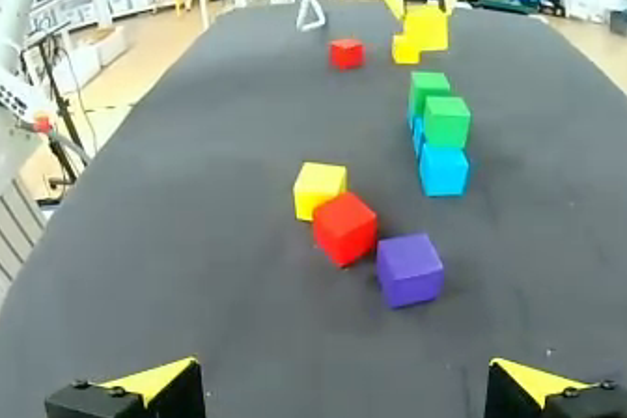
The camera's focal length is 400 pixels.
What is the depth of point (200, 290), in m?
0.238
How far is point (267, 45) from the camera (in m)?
0.536
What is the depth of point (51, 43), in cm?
109.7
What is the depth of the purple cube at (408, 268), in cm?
23.7
